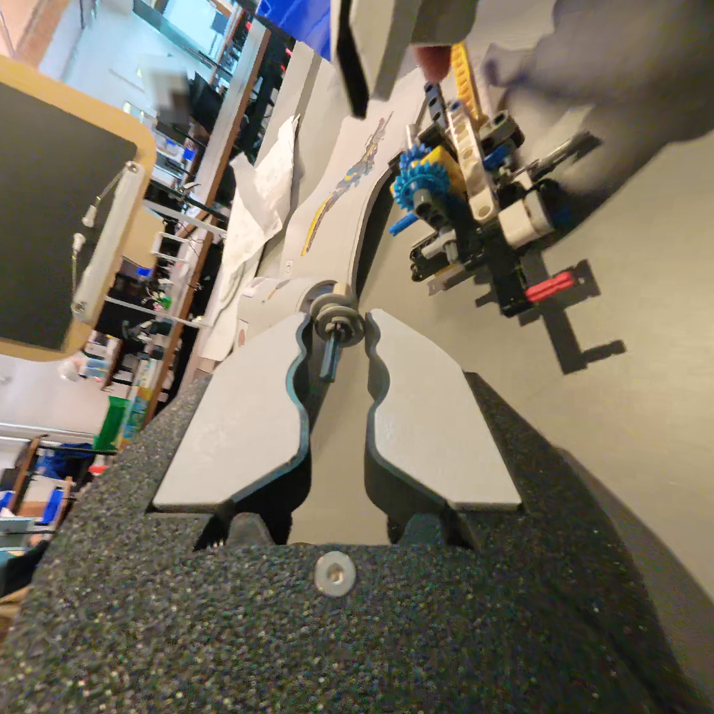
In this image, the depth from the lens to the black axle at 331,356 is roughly 123 mm.
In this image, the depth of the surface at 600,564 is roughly 58 mm.
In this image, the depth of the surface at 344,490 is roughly 199 mm.
